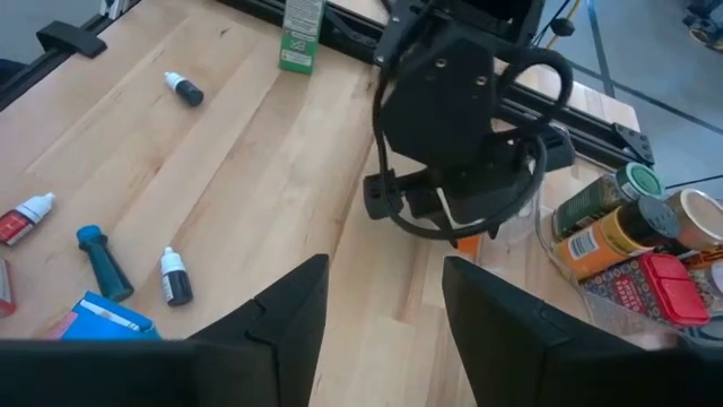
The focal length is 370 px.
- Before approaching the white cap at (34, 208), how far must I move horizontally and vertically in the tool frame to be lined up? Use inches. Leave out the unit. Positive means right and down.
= (-10.5, 1.8)
